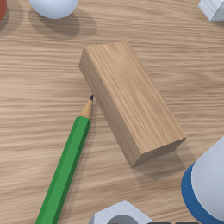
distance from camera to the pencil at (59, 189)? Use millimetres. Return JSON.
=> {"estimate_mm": 169}
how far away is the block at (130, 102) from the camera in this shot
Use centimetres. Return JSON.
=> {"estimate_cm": 20.0}
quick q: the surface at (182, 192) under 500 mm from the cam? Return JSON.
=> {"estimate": true}
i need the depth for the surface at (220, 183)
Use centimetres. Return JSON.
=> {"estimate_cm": 15.9}
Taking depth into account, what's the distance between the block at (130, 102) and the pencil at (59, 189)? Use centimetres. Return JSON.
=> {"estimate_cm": 7.1}
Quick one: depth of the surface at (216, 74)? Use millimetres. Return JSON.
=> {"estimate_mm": 276}
